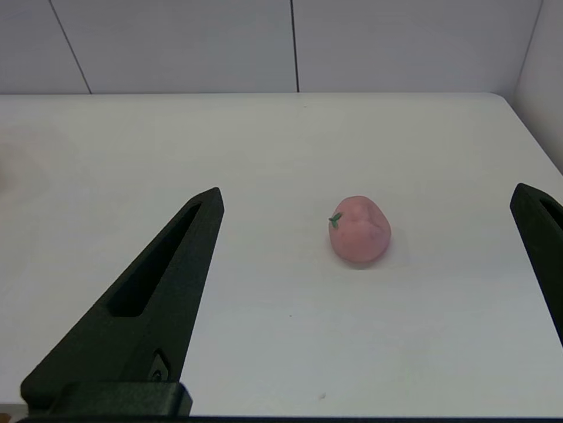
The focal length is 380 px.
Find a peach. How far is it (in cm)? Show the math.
Position in the image: (360, 230)
Endpoints: (342, 259), (377, 205)
Apparent size = sqrt((377 - 342)^2 + (259 - 205)^2) = 64 px
Actual size: about 7.8 cm
Distance from the camera = focal length * actual size / apparent size = 380 * 7.8 / 64 = 46.3 cm
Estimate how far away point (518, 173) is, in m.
0.601
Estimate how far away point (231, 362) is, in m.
0.375
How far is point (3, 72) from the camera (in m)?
0.801
